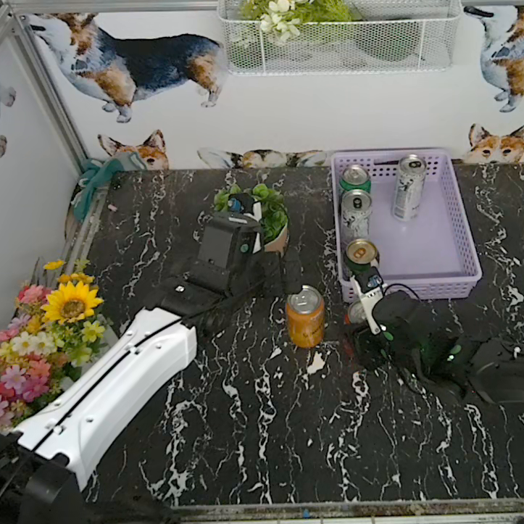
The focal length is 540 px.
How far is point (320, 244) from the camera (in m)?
1.110
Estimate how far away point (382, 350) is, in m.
0.786
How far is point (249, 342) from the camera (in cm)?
96.9
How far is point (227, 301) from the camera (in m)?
0.629
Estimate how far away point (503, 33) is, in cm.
103.8
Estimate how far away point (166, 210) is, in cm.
117.5
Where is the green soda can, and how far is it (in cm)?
(354, 176), 107.4 cm
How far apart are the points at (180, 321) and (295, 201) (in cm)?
65.0
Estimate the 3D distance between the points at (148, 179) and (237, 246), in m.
0.673
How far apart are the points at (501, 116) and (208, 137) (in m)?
0.647
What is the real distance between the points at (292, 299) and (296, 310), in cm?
1.9
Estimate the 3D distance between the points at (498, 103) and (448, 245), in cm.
32.7
